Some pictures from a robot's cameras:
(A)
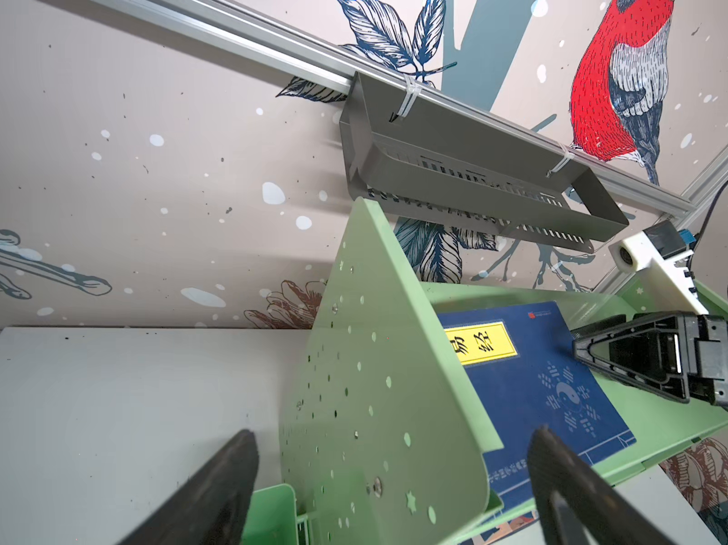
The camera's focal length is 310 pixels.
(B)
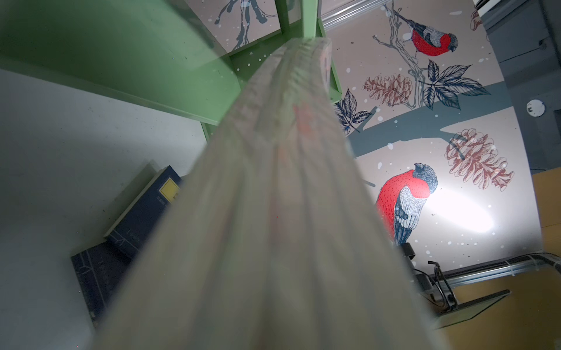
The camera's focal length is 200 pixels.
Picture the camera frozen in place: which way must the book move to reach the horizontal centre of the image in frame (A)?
left

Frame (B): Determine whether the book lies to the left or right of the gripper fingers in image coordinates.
left

